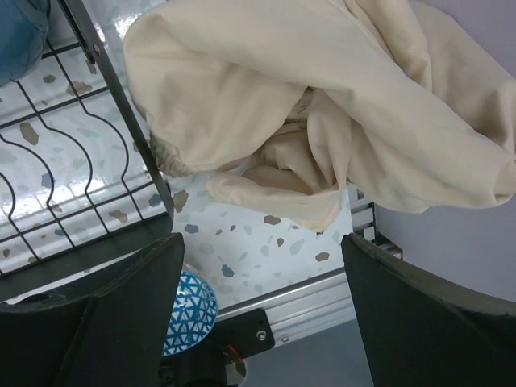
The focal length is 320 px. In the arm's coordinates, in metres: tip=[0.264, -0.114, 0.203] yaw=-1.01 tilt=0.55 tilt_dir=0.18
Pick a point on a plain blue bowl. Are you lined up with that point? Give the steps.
Plain blue bowl: pixel (24, 22)
Where the gripper would land: (228, 164)
Error right in the image: about -0.120 m
Error up in the image: about 0.102 m
Image right, in the arm's axes = (cos(yaw), sin(yaw)) = (cos(-1.01), sin(-1.01)) = (0.532, -0.847)
Image up, in the arm's axes = (-sin(yaw), cos(yaw)) = (0.847, 0.532)
Move = error right * image right + error up * image up = -0.120 * (0.532, -0.847) + 0.102 * (0.847, 0.532) = (0.023, 0.156) m
Goal = tip + move = (0.264, -0.114) + (0.023, 0.156) = (0.287, 0.042) m
Length of the move = sqrt(0.023^2 + 0.156^2) = 0.158 m
Lined up (within 0.02 m)? 0.158 >= 0.02, so no
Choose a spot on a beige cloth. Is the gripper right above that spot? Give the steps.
Beige cloth: pixel (413, 108)
Where the gripper would land: (228, 164)
Error right in the image: about 0.102 m
Error up in the image: about 0.053 m
Image right, in the arm's axes = (cos(yaw), sin(yaw)) = (cos(-1.01), sin(-1.01)) = (0.532, -0.847)
Image up, in the arm's axes = (-sin(yaw), cos(yaw)) = (0.847, 0.532)
Move = error right * image right + error up * image up = 0.102 * (0.532, -0.847) + 0.053 * (0.847, 0.532) = (0.099, -0.058) m
Goal = tip + move = (0.264, -0.114) + (0.099, -0.058) = (0.363, -0.172) m
Length of the move = sqrt(0.099^2 + (-0.058)^2) = 0.115 m
Lined up (within 0.02 m)? 0.115 >= 0.02, so no
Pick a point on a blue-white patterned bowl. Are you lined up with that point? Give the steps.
Blue-white patterned bowl: pixel (196, 305)
Where the gripper would land: (228, 164)
Error right in the image: about -0.040 m
Error up in the image: about -0.180 m
Image right, in the arm's axes = (cos(yaw), sin(yaw)) = (cos(-1.01), sin(-1.01)) = (0.532, -0.847)
Image up, in the arm's axes = (-sin(yaw), cos(yaw)) = (0.847, 0.532)
Move = error right * image right + error up * image up = -0.040 * (0.532, -0.847) + (-0.180) * (0.847, 0.532) = (-0.174, -0.062) m
Goal = tip + move = (0.264, -0.114) + (-0.174, -0.062) = (0.090, -0.176) m
Length of the move = sqrt((-0.174)^2 + (-0.062)^2) = 0.185 m
Lined up (within 0.02 m)? 0.185 >= 0.02, so no
